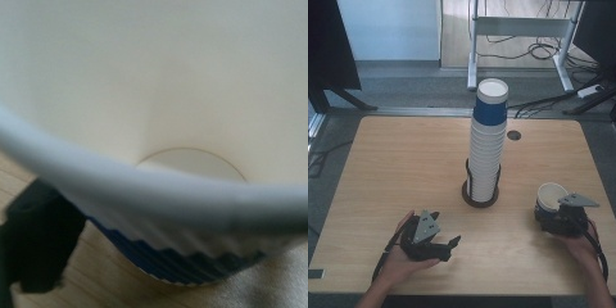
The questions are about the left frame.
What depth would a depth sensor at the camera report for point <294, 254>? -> ~4.3 inches
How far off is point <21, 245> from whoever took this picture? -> ~2.6 inches
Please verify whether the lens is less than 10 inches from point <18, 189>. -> yep
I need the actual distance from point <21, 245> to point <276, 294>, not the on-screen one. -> ~3.5 inches
